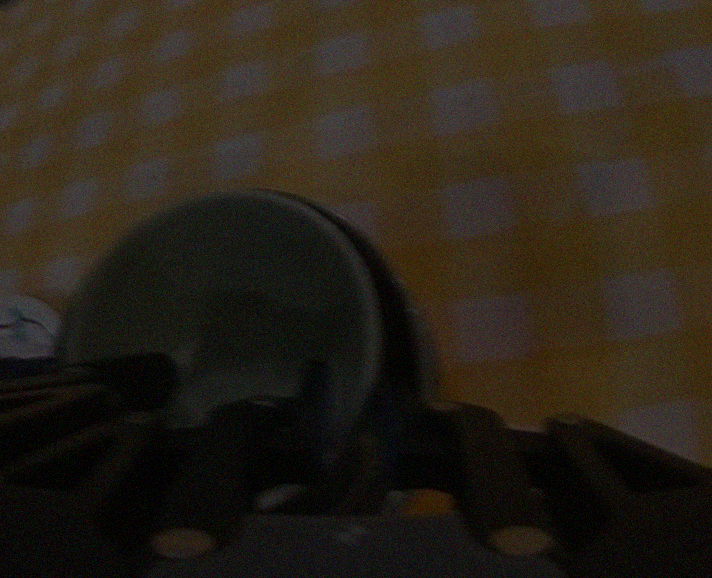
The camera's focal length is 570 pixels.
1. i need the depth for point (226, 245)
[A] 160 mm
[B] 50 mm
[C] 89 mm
[A]
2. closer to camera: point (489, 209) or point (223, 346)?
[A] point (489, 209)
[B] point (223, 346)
[B]
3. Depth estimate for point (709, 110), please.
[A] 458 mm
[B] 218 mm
[B]
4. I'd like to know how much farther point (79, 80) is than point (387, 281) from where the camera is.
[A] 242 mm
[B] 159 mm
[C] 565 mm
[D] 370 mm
[A]
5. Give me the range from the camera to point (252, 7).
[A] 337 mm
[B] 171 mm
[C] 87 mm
[A]
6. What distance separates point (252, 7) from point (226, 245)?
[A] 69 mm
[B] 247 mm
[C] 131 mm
[B]
